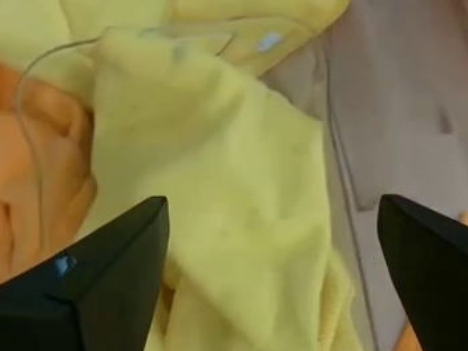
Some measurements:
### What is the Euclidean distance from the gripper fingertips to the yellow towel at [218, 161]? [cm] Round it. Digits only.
11

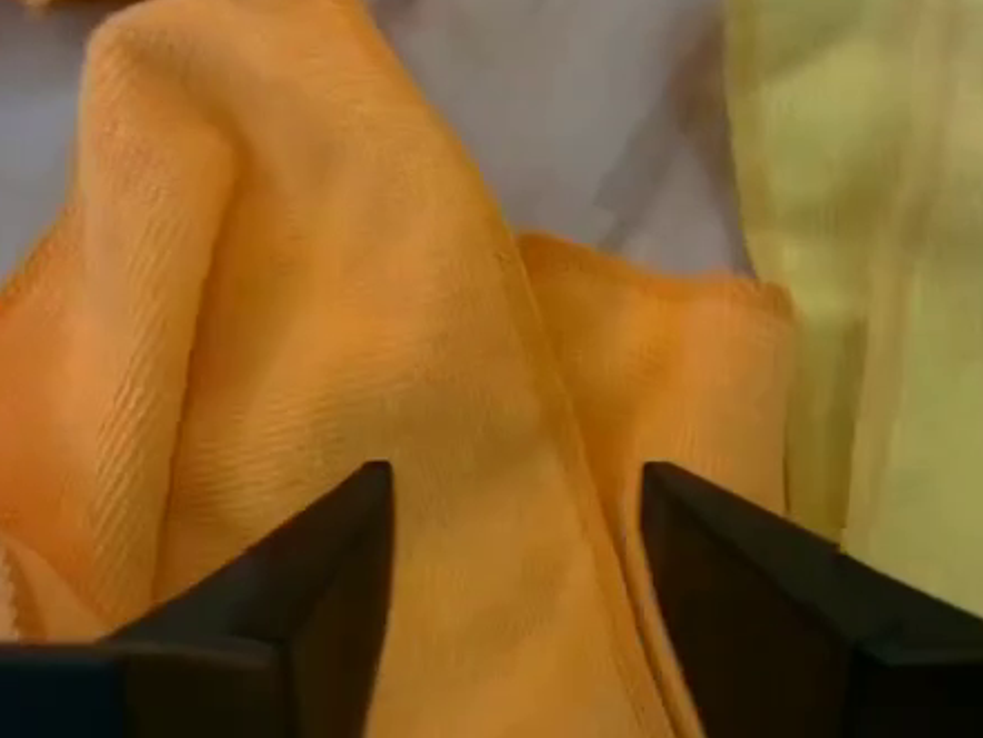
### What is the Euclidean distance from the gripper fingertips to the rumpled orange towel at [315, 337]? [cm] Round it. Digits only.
5

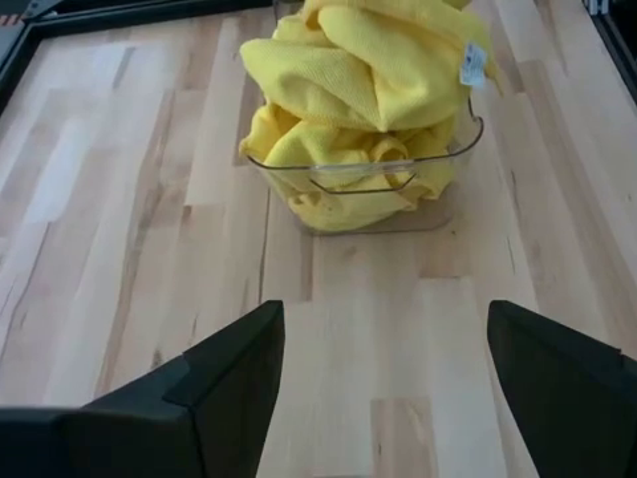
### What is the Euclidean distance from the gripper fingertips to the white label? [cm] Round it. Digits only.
23

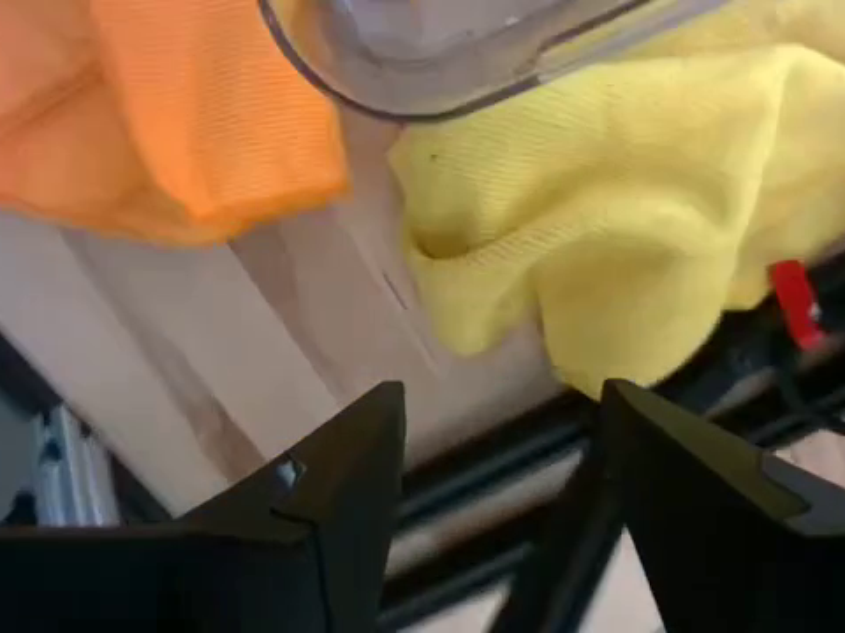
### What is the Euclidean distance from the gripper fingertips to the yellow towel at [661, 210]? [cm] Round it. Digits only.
10

